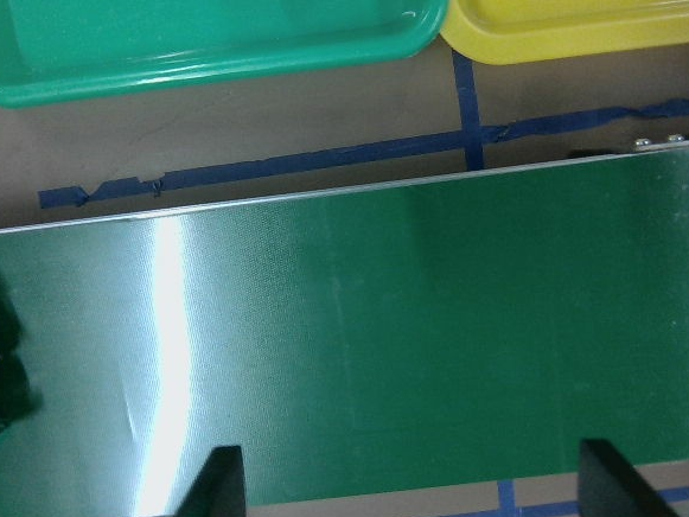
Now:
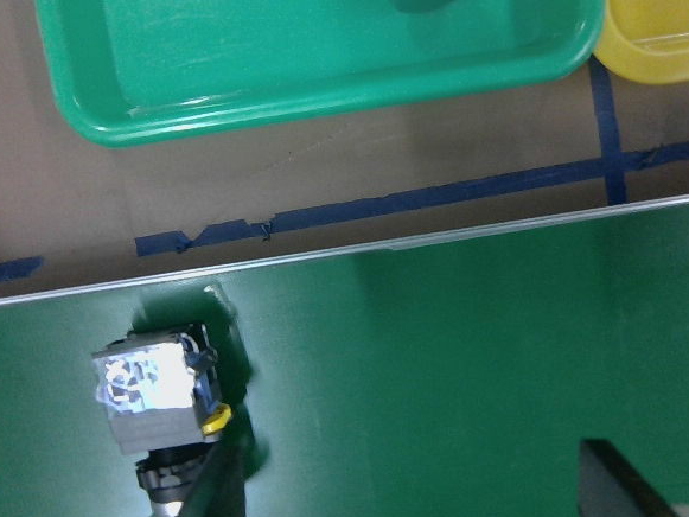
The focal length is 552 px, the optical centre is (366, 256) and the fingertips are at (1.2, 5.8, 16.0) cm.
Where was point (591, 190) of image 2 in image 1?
[452, 159]
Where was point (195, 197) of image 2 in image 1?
[91, 156]
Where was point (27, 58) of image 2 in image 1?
out of view
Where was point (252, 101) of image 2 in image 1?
[140, 68]
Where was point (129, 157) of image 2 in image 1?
[31, 118]
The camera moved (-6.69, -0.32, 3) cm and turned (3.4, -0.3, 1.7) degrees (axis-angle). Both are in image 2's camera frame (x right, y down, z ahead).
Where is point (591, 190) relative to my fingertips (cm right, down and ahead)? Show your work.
Match in image 1: (452, 159)
Lens distortion: small
Corrected for the turn = (452, 159) rotated by (-3.4, 0.3, -1.7) degrees = (452, 190)
Parallax in x = 452 - 591 = -139 px
Pixels from centre = 452 - 366 = 86 px
Depth = (focal length * move right - pixels from centre * move ahead) / parallax = (552 * (-6.69) - 86 * 3) / (-139) = (-3692.88 - 258) / (-139) = -3950.88 / (-139) = 28.4 cm
Right of the camera = (x - centre x) * depth / focal length = (591 - 366) * 28.4 / 552 = 11.6 cm
Down from the camera = (y - centre y) * depth / focal length = (190 - 256) * 28.4 / 552 = -3.4 cm
Offset = (right, down, depth) - fingertips = (11.6, -3.4, 28.4) - (1.2, 5.8, 16.0) = (10.4, -9.2, 12.4) cm
Between the fingers? no
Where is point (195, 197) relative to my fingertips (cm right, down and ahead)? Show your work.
Match in image 1: (91, 156)
Lens distortion: small
Corrected for the turn = (91, 156) rotated by (-3.4, 0.3, -1.7) degrees = (95, 198)
Parallax in x = 95 - 195 = -100 px
Pixels from centre = 95 - 366 = -271 px
Depth = (focal length * move right - pixels from centre * move ahead) / parallax = (552 * (-6.69) - (-271) * 3) / (-100) = (-3692.88 - (-813)) / (-100) = -2879.88 / (-100) = 28.8 cm
Right of the camera = (x - centre x) * depth / focal length = (195 - 366) * 28.8 / 552 = -8.9 cm
Down from the camera = (y - centre y) * depth / focal length = (197 - 256) * 28.8 / 552 = -3.1 cm
Offset = (right, down, depth) - fingertips = (-8.9, -3.1, 28.8) - (1.2, 5.8, 16.0) = (-10.1, -8.9, 12.8) cm
Between the fingers? no
